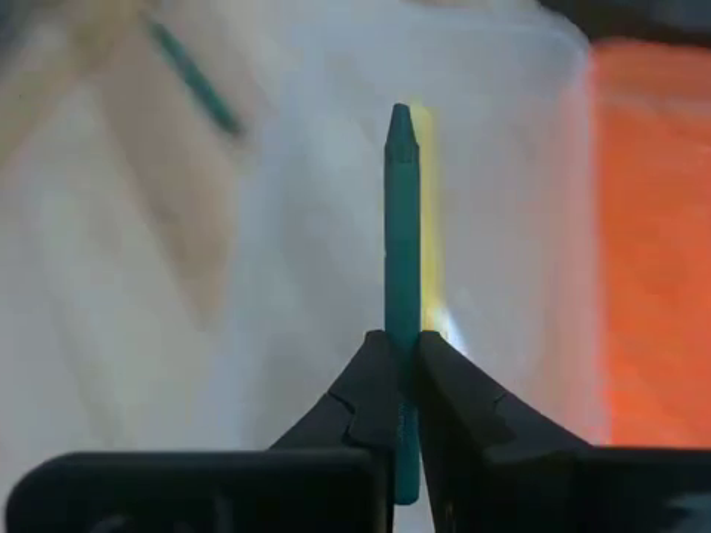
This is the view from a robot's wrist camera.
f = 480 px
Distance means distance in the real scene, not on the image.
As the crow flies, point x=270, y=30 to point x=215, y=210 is 11 cm.
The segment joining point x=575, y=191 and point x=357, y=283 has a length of 11 cm.
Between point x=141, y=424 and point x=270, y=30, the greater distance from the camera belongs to point x=270, y=30.
